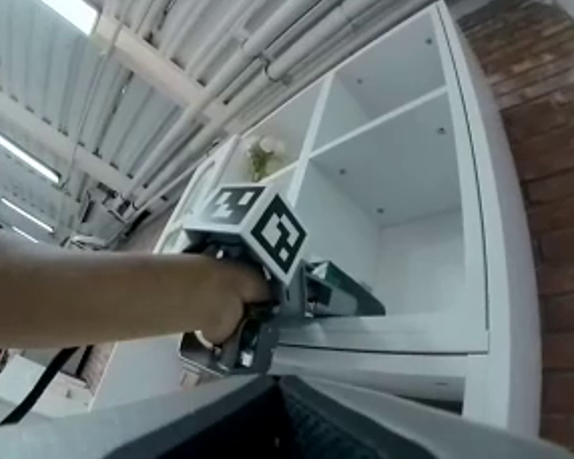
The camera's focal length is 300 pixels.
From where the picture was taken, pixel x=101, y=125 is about 2.9 meters away.
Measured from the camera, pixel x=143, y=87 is 2.3 meters away.
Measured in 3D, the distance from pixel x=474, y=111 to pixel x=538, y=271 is 0.3 meters.
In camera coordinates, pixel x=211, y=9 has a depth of 1.6 meters.
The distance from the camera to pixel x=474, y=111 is 0.3 meters.
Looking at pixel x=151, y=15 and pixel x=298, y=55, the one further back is pixel x=151, y=15.
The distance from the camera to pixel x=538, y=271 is 0.4 meters.
